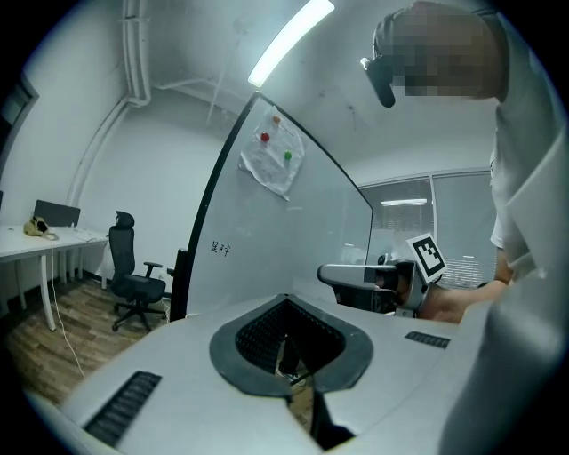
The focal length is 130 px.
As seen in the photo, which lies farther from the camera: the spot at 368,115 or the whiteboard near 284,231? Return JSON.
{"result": "spot at 368,115"}

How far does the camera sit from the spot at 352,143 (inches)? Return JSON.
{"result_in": 86.0}

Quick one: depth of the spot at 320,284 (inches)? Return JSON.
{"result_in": 23.8}

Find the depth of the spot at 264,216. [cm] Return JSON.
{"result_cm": 40.6}

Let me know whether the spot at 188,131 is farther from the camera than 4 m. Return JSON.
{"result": false}

